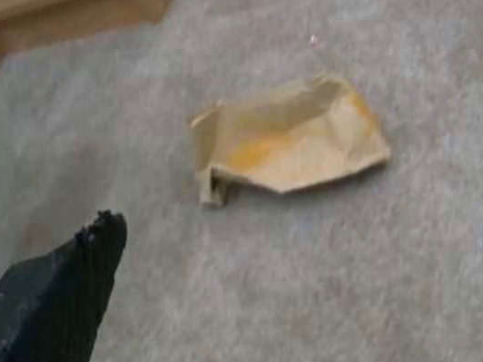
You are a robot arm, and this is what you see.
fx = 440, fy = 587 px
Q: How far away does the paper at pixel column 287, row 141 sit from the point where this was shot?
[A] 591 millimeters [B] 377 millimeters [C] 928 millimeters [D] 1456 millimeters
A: [B]
